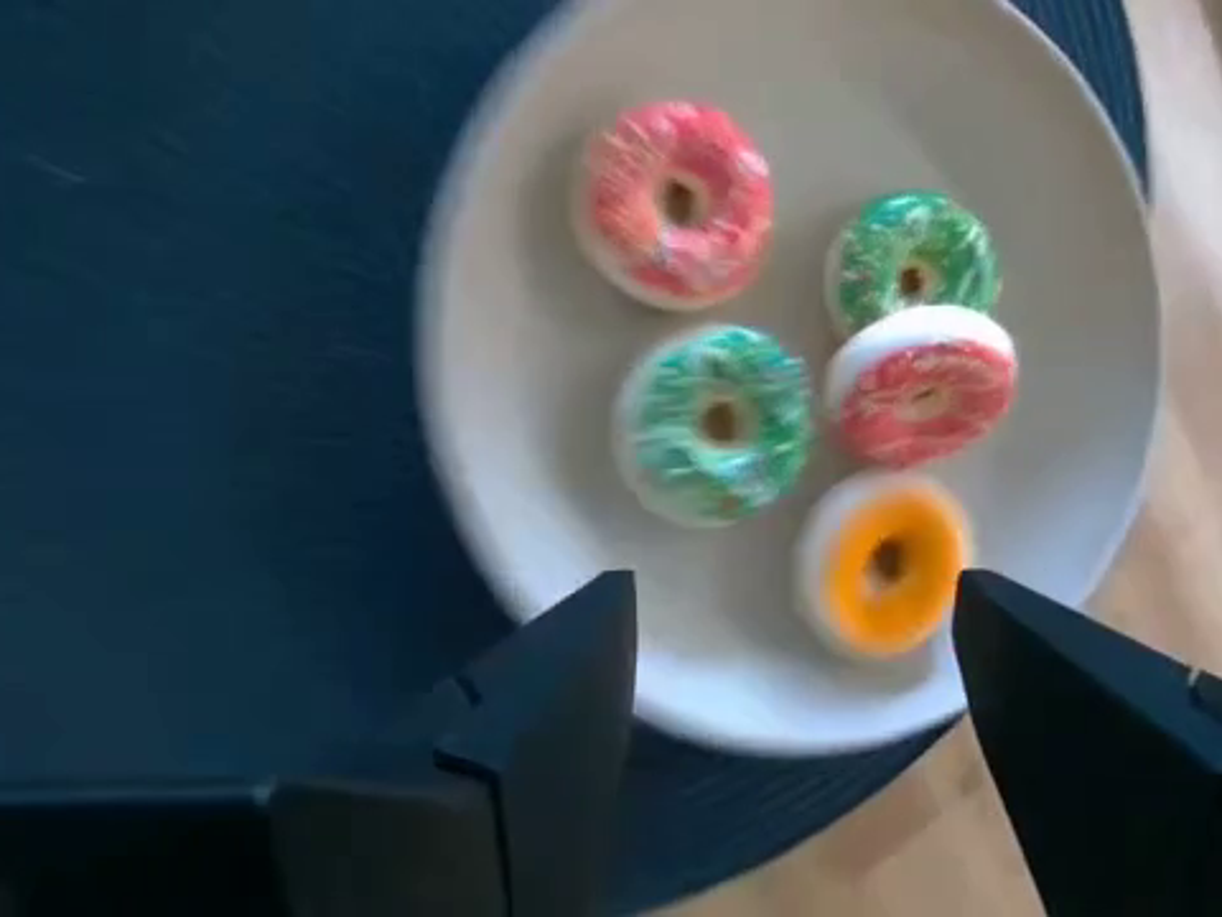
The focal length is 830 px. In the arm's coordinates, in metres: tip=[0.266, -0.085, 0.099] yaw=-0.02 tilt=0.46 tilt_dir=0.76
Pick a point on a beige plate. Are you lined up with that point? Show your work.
Beige plate: at (518, 383)
Spot straight below the gripper: (635, 517)
Gap right in the picture ~ -0.029 m
Gap up in the picture ~ 0.033 m
Picture right, in the arm's axes = (cos(yaw), sin(yaw)) = (cos(-0.02), sin(-0.02)) = (1.000, -0.020)
Picture up, in the arm's axes = (-sin(yaw), cos(yaw)) = (0.020, 1.000)
Move = gap right * picture right + gap up * picture up = -0.029 * (1.000, -0.020) + 0.033 * (0.020, 1.000) = (-0.028, 0.034) m
New position = tip + move = (0.266, -0.085) + (-0.028, 0.034) = (0.238, -0.051) m
Distance to move = sqrt((-0.028)**2 + 0.034**2) = 0.044 m
Lined up (within 0.02 m)? 0.044 >= 0.02, so no
